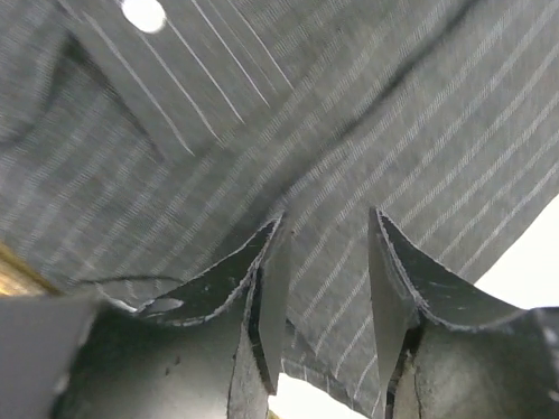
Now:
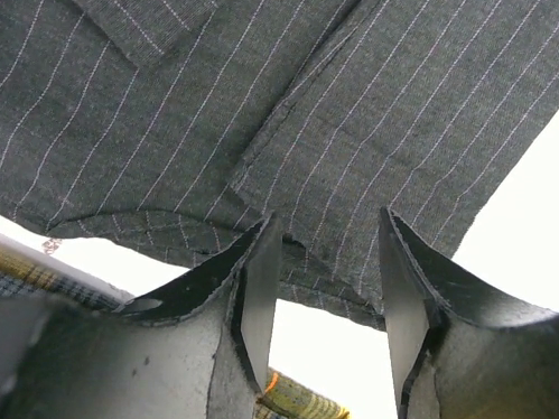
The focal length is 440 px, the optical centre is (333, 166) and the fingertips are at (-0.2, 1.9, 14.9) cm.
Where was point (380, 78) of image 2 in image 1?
[370, 190]
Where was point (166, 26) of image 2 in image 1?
[197, 132]
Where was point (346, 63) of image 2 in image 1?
[342, 173]
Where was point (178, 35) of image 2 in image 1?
[206, 139]
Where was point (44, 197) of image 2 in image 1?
[71, 259]
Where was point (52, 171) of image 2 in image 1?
[81, 238]
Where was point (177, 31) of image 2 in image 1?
[206, 137]
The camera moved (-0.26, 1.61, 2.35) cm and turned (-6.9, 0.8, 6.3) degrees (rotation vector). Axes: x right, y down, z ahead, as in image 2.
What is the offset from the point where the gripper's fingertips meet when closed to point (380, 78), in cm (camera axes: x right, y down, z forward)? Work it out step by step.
Same point in image 1: (370, 190)
Lens distortion: small
With the camera's turn undone = (370, 190) rotated by (6.9, -0.8, -6.3) degrees = (363, 133)
Shift in y = 133 - 78 = 55 px
Pixels from centre = 133 - 166 = -33 px
Depth = (focal length * move down - pixels from centre * move ahead) / shift = (440 * 1.61 - (-33) * 2.35) / 55 = (708.4 - (-77.55)) / 55 = 785.95 / 55 = 14.3 cm
Right of the camera = (x - centre x) * depth / focal length = (380 - 333) * 14.3 / 440 = 1.5 cm
Down from the camera = (y - centre y) * depth / focal length = (78 - 166) * 14.3 / 440 = -2.9 cm
Offset = (right, down, depth) - fingertips = (1.5, -2.9, 14.3) - (-0.2, 1.9, 14.9) = (1.7, -4.8, -0.6) cm
Is that point where the fingertips would close? no
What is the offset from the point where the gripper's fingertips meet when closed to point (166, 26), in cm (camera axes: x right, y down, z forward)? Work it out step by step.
Same point in image 1: (197, 132)
Lens distortion: small
With the camera's turn undone = (197, 132) rotated by (6.9, -0.8, -6.3) degrees = (182, 94)
Shift in y = 94 - 26 = 68 px
Pixels from centre = 94 - 166 = -72 px
Depth = (focal length * move down - pixels from centre * move ahead) / shift = (440 * 1.61 - (-72) * 2.35) / 68 = (708.4 - (-169.2)) / 68 = 877.6 / 68 = 12.9 cm
Right of the camera = (x - centre x) * depth / focal length = (166 - 333) * 12.9 / 440 = -4.9 cm
Down from the camera = (y - centre y) * depth / focal length = (26 - 166) * 12.9 / 440 = -4.1 cm
Offset = (right, down, depth) - fingertips = (-4.9, -4.1, 12.9) - (-0.2, 1.9, 14.9) = (-4.7, -6.0, -2.0) cm
Is that point where the fingertips would close? no
